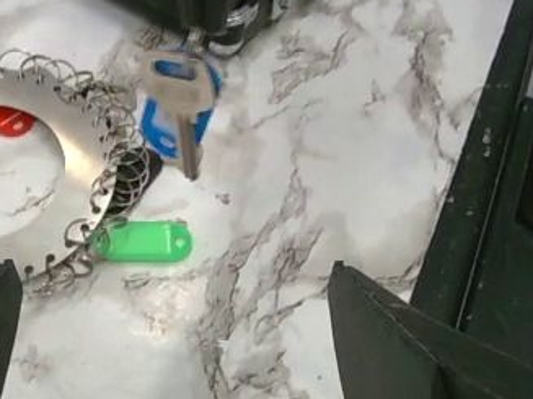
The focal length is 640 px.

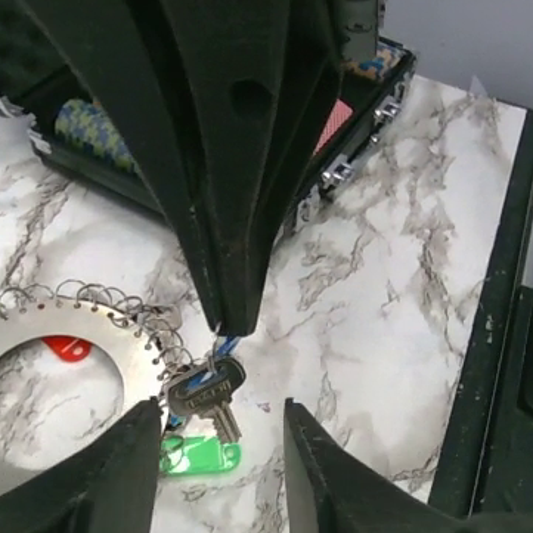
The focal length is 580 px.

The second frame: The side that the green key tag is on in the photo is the left.
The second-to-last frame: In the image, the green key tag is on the left.
